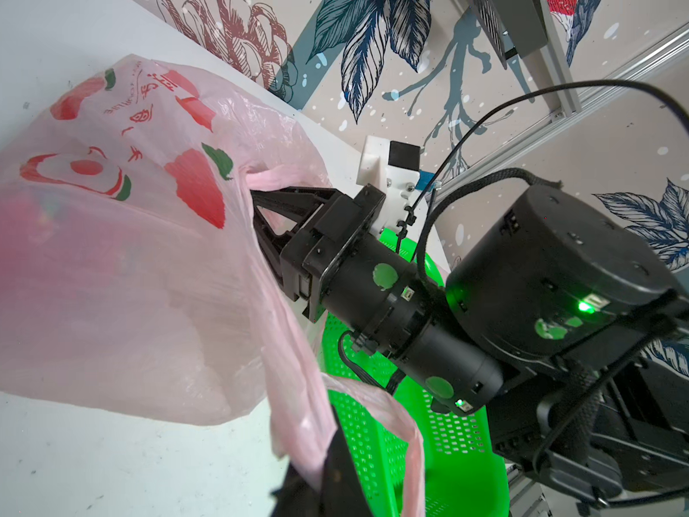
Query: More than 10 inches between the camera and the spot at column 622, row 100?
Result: yep
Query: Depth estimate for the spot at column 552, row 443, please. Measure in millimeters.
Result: approx. 157 millimeters
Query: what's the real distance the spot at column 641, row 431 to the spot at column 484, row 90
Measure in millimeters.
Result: approx. 752 millimeters
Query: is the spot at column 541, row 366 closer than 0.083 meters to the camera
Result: nope
